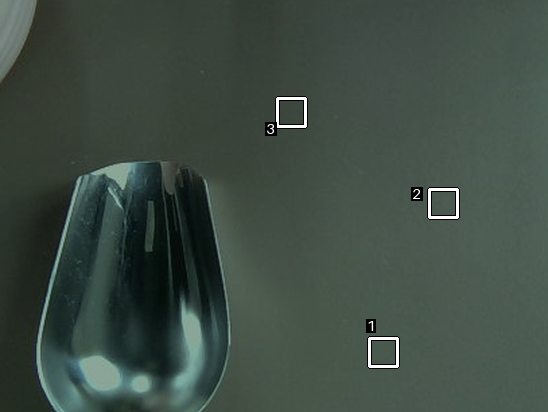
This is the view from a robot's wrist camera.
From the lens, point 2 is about 0.344 m away.
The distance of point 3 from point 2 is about 0.099 m.
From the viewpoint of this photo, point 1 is 0.342 m away.
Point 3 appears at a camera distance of 0.353 m.
